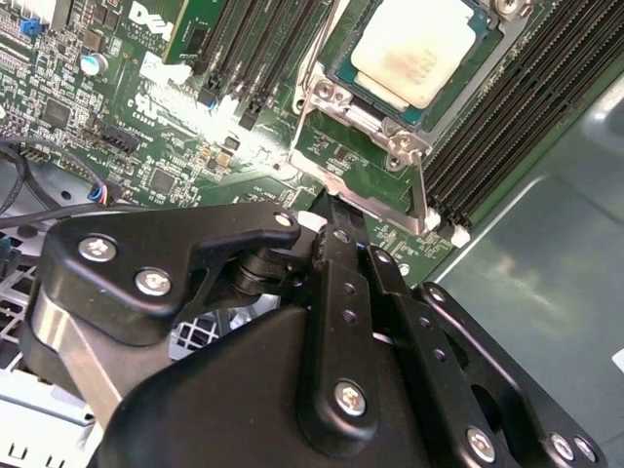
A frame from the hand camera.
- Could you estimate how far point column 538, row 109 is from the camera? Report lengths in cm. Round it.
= 18
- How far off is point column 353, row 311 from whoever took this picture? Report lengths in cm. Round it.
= 9
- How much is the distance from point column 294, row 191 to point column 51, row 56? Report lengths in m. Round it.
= 0.13
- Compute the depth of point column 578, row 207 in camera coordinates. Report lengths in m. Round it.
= 0.17
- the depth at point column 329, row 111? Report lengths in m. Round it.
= 0.18
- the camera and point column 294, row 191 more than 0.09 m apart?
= Yep
